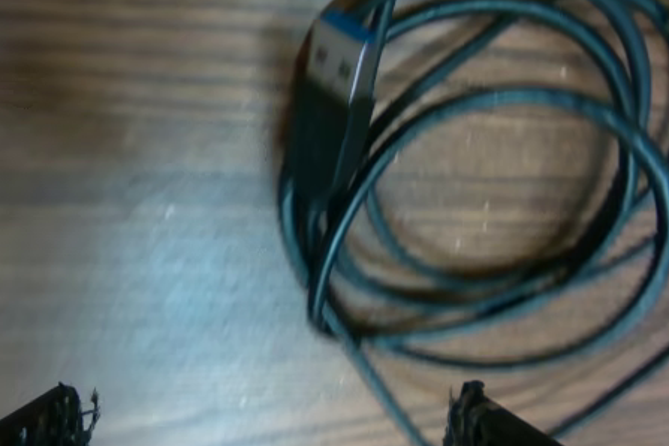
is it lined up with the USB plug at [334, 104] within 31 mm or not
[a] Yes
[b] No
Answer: [b] No
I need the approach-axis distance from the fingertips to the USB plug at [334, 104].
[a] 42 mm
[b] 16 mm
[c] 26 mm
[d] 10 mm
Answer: [c] 26 mm
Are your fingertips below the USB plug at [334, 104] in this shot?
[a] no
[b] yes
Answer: [b] yes
